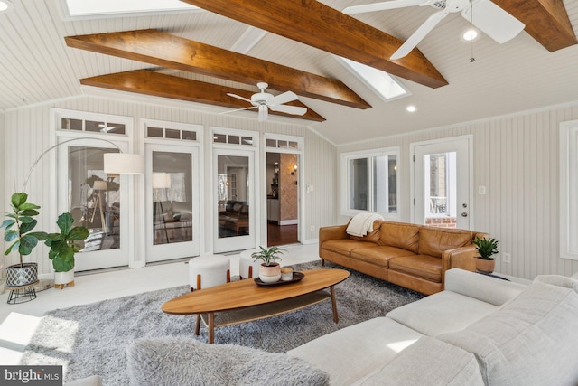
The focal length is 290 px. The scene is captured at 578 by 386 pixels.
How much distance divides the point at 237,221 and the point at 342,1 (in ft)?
13.8

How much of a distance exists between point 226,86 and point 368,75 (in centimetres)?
250

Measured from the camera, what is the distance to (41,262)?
4191mm

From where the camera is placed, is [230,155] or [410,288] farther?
[230,155]

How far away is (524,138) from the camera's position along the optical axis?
3.98 meters

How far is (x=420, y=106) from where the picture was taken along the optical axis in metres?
4.67

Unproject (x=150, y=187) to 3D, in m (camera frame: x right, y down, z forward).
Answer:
(-2.40, -0.09, 4.96)

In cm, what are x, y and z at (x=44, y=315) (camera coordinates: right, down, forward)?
(-250, 125, 292)

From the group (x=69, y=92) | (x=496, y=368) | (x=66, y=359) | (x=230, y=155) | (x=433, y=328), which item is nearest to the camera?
(x=496, y=368)

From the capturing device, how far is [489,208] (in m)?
4.38

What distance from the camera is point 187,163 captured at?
5301 millimetres

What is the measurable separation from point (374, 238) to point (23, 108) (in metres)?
5.45

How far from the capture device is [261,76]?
12.9 ft

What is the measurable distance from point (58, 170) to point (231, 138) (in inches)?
112

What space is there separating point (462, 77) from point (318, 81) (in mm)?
1992

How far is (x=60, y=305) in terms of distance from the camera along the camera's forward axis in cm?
319

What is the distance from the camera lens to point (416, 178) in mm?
5410

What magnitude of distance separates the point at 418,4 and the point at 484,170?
11.2 feet

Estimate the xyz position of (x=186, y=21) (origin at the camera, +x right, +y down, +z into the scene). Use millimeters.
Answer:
(-1081, -1810, 3020)

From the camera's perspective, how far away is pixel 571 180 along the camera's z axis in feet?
11.8

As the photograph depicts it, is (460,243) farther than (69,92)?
No

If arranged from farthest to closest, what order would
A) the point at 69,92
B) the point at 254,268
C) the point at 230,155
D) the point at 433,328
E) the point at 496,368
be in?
the point at 230,155, the point at 69,92, the point at 254,268, the point at 433,328, the point at 496,368

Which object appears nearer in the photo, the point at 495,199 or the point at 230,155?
the point at 495,199
